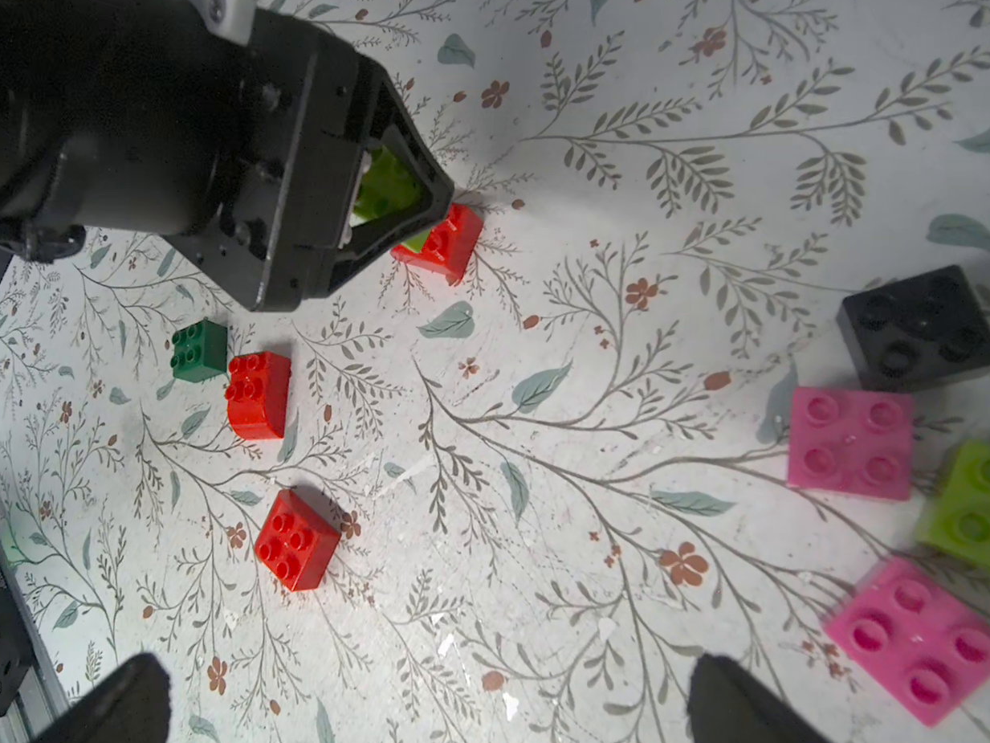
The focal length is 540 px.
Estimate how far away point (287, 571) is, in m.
0.274
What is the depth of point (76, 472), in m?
0.439
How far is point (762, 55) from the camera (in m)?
0.233
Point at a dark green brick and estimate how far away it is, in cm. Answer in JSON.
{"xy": [199, 354], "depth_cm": 35.8}
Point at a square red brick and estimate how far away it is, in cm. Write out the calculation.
Position in the image: (298, 540)
Edge pixels: (263, 527), (330, 559)
Size in pixels = √((330 − 263)² + (559 − 527)²) = 74 px
True size ≈ 4.1 cm
Distance = focal length × true size ÷ size in pixels = 540 × 4.1 ÷ 74 = 29.9 cm
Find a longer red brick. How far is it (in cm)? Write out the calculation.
Position in the image: (260, 396)
Edge pixels: (226, 392), (287, 398)
Size in pixels = √((287 − 226)² + (398 − 392)²) = 61 px
True size ≈ 3.7 cm
Distance = focal length × true size ÷ size in pixels = 540 × 3.7 ÷ 61 = 32.8 cm
